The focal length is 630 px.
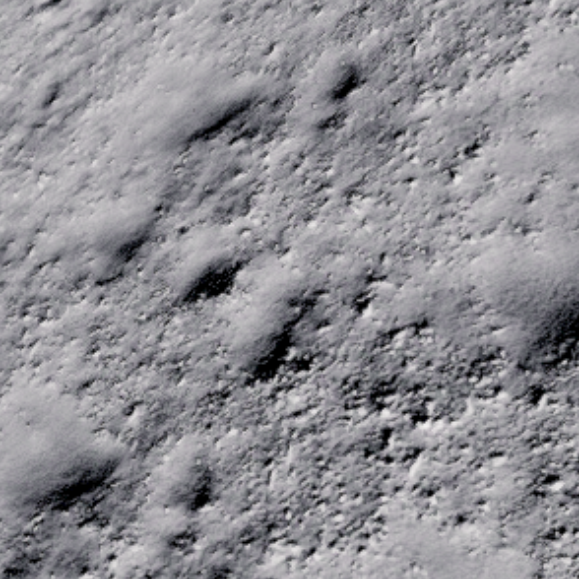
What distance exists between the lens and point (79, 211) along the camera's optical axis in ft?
23.6

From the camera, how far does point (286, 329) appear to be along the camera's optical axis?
5.67 meters

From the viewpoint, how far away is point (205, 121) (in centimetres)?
704

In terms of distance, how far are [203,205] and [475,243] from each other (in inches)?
104

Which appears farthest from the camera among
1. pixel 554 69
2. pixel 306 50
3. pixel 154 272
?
pixel 306 50

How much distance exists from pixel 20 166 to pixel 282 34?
368 centimetres

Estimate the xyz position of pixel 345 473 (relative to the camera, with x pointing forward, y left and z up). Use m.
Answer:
(4.98, -0.40, -1.43)

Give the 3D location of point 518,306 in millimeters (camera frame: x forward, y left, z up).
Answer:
(5133, -1633, -147)

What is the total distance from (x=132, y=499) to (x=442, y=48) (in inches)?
196

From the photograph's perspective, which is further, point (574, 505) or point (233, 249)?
point (233, 249)

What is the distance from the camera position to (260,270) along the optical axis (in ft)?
19.7

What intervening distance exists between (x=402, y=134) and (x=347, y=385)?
2.36 meters

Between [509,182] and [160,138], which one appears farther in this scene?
[160,138]

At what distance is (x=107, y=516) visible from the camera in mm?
5454

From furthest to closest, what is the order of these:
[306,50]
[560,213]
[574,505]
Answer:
[306,50] > [560,213] > [574,505]

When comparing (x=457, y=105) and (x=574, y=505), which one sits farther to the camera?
(x=457, y=105)

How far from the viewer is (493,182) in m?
5.62

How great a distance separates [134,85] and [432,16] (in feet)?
11.2

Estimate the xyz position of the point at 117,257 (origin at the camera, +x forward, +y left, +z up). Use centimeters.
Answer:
(669, 189, 35)

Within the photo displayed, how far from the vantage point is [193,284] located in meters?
6.21

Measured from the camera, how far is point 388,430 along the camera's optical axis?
5028 millimetres

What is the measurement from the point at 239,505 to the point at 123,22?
643 centimetres

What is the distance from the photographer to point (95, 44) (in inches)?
328
